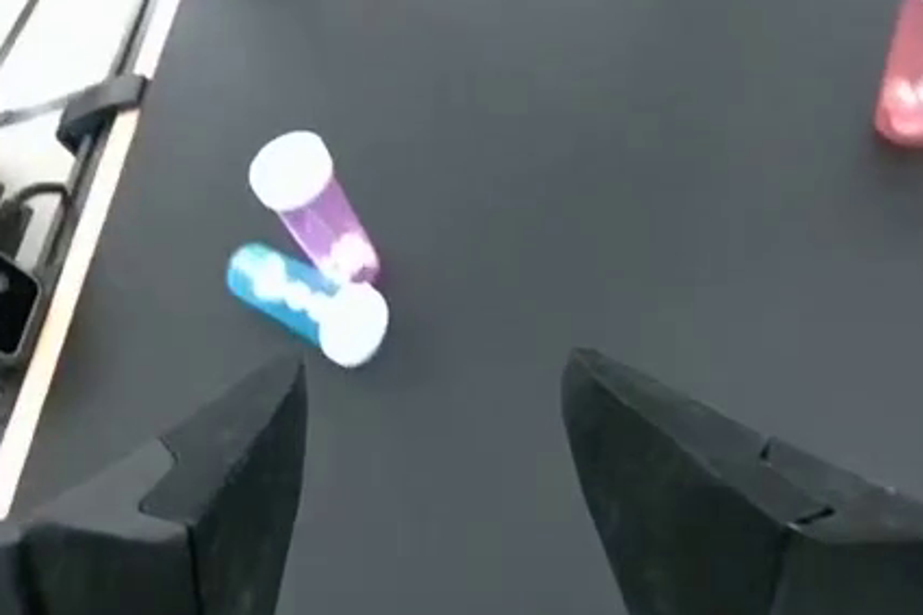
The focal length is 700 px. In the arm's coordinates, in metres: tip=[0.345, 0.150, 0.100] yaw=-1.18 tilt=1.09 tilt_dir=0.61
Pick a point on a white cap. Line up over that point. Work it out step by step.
White cap: pixel (292, 164)
Where the gripper would land: (555, 559)
Offset right in the image ≈ -0.055 m
Offset up in the image ≈ 0.111 m
Image right, in the arm's axes = (cos(yaw), sin(yaw)) = (cos(-1.18), sin(-1.18)) = (0.381, -0.925)
Image up, in the arm's axes = (-sin(yaw), cos(yaw)) = (0.925, 0.381)
Move = offset right × image right + offset up × image up = -0.055 × (0.381, -0.925) + 0.111 × (0.925, 0.381) = (0.082, 0.093) m
New position = tip + move = (0.345, 0.150) + (0.082, 0.093) = (0.427, 0.243) m
Distance to move = √(0.082² + 0.093²) = 0.124 m
Lined up before the move (within 0.02 m)? 0.124 ≥ 0.02, so no
